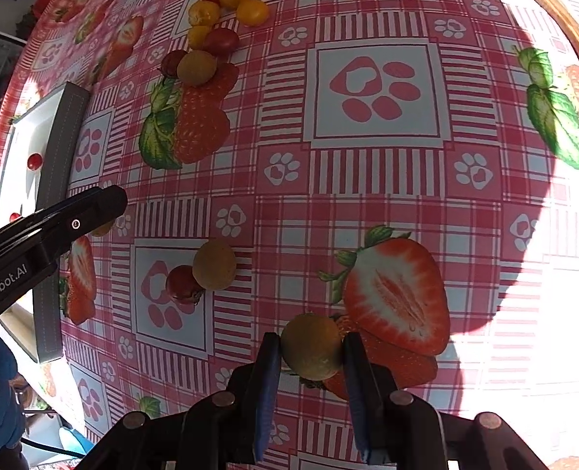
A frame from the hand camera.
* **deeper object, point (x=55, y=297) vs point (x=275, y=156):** Point (x=55, y=297)
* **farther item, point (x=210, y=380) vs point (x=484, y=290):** Point (x=210, y=380)
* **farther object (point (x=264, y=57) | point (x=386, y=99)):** Point (x=264, y=57)
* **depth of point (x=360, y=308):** 138 mm
